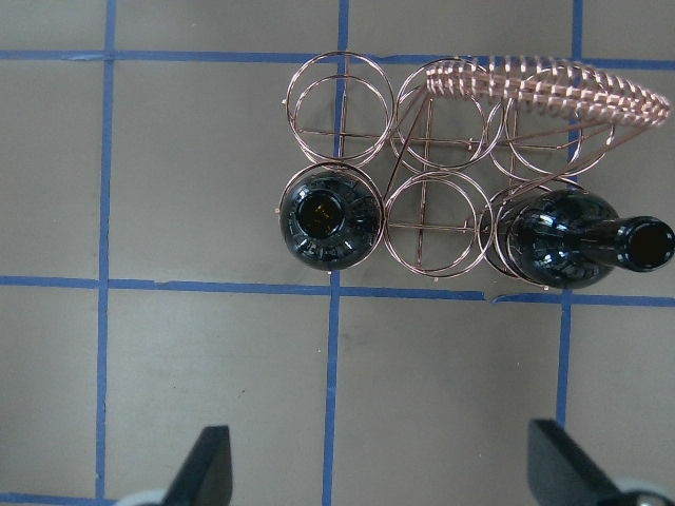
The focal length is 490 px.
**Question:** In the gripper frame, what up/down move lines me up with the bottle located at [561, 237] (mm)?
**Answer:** Up: 53 mm.

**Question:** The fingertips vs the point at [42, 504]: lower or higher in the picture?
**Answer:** Higher.

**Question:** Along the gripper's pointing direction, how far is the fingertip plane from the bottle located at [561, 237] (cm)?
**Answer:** 17 cm.

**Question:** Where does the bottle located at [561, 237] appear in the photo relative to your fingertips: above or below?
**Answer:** Above.

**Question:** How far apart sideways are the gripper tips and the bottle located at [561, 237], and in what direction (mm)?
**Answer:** Right: 133 mm.

